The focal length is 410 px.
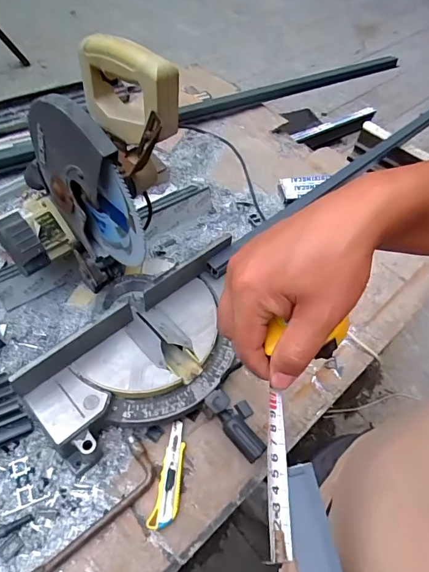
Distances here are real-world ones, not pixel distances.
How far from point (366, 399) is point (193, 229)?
993 mm

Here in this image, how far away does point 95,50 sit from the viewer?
54.0cm

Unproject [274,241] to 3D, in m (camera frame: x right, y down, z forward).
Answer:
(0.043, -0.032, 0.294)

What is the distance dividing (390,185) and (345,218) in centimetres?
4.7

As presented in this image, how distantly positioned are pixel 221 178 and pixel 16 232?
1.893 ft

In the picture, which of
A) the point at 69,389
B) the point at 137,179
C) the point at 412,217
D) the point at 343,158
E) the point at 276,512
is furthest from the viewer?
the point at 343,158

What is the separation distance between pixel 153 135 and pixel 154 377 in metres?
0.391

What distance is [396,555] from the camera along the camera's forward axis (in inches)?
10.41

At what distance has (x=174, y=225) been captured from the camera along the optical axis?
0.981 meters

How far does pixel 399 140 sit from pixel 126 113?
83.5cm

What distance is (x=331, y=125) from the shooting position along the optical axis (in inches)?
97.19

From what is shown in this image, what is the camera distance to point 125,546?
0.624 meters

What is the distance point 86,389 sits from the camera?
684 millimetres

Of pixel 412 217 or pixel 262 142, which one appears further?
pixel 262 142

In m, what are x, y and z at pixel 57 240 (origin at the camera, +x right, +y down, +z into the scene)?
(-0.277, -0.079, 0.726)

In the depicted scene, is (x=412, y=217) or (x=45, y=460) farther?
(x=45, y=460)

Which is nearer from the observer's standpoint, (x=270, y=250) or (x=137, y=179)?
(x=270, y=250)

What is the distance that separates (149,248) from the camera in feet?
3.025

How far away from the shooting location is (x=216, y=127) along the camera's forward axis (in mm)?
1253

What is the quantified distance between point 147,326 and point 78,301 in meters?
0.142

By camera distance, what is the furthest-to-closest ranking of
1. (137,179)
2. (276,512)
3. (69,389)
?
(69,389) > (137,179) > (276,512)

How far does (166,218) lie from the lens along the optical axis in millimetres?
971

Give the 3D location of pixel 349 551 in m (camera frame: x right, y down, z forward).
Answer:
(0.106, 0.208, 0.319)
